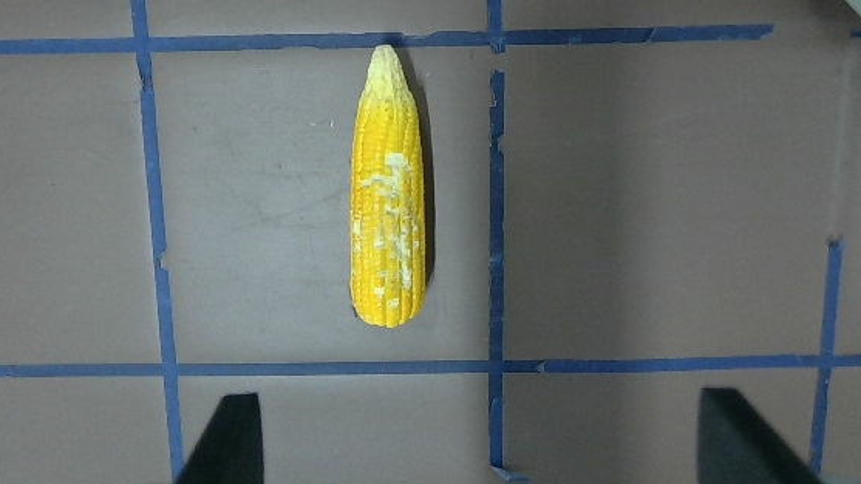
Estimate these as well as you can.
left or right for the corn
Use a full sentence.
The corn is positioned to the gripper's left.

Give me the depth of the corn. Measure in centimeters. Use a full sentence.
The z-distance from the camera to the corn is 45.4 cm.

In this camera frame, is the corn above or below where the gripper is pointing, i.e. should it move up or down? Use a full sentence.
In the gripper's camera frame, the direction toward the corn is up.

